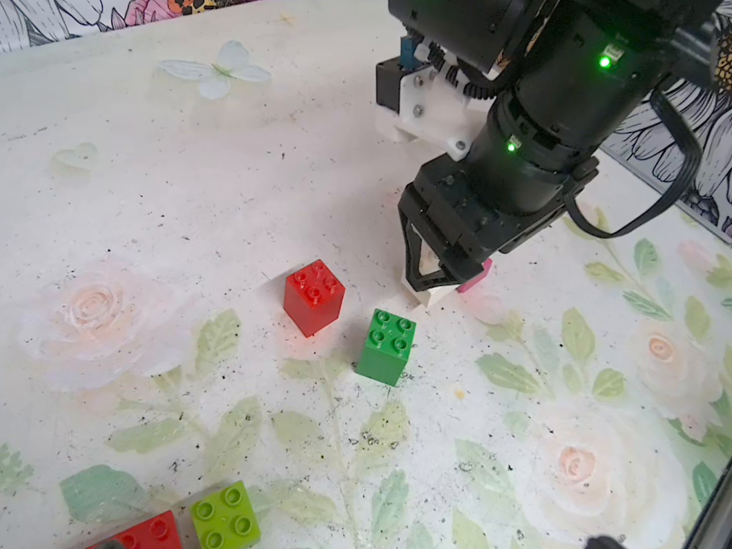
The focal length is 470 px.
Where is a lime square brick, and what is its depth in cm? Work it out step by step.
Location: (220, 515)
Edges: (197, 534), (254, 513)
Size in pixels = √((254 - 197)² + (534 - 513)²) = 61 px
Physical size ≈ 3.1 cm
Depth = focal length × physical size / size in pixels = 470 × 3.1 / 61 = 23.9 cm
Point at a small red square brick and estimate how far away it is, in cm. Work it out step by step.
Location: (313, 296)
Edges: (295, 273), (332, 321)
Size in pixels = √((332 - 295)² + (321 - 273)²) = 61 px
Physical size ≈ 4.3 cm
Depth = focal length × physical size / size in pixels = 470 × 4.3 / 61 = 33.1 cm
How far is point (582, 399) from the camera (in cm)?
36.4
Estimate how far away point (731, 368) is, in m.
0.409
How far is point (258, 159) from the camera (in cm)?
45.0
